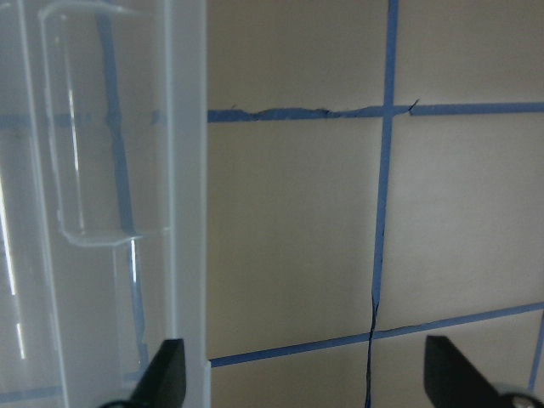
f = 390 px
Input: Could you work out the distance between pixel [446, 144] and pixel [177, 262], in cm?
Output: 28.5 cm.
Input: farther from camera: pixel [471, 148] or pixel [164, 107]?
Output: Pixel [471, 148].
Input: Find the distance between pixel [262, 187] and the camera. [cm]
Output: 35.7 cm.
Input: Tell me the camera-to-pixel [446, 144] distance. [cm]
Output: 39.2 cm.
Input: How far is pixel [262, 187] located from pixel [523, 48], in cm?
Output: 29.2 cm.
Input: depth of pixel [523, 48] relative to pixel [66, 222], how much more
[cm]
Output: 6.0 cm.
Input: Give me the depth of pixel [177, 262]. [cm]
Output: 35.6 cm.
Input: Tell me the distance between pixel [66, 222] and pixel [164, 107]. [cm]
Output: 12.5 cm.
